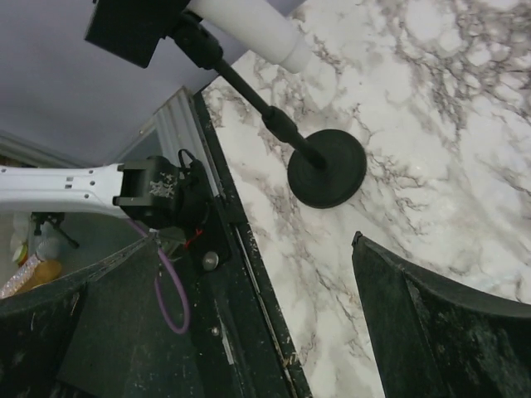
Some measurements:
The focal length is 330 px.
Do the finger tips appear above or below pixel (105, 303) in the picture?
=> Above
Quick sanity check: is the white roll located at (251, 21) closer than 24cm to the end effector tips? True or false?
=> True
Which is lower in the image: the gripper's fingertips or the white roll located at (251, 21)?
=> The gripper's fingertips
